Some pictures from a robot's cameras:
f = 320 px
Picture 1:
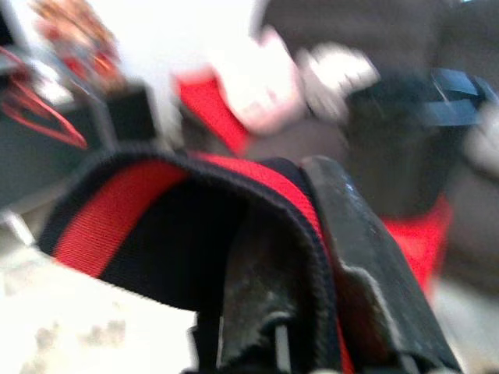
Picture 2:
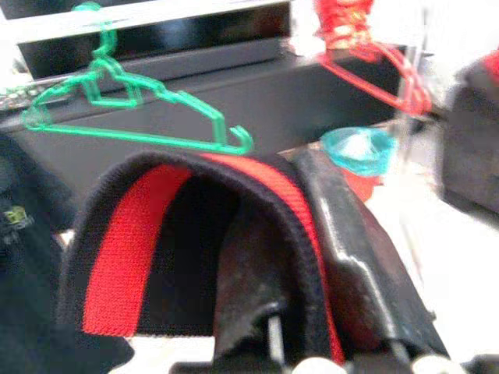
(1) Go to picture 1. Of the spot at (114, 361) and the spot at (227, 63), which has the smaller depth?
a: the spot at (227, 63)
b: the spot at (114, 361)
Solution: b
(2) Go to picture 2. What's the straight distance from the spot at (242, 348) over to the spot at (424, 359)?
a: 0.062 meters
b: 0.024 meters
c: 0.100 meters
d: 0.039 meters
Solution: d
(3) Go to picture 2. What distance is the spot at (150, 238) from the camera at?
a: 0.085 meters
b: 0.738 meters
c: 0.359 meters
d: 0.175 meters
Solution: a
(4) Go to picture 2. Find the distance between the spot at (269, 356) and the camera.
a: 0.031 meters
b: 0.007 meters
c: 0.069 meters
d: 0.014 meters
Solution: c
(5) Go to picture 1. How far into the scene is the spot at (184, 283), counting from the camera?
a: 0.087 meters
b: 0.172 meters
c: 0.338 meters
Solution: a
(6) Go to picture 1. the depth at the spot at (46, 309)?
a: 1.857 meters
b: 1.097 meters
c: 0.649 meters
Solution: b
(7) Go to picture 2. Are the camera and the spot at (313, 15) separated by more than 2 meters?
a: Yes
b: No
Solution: b
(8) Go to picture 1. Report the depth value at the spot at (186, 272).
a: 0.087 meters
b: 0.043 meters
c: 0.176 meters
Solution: a
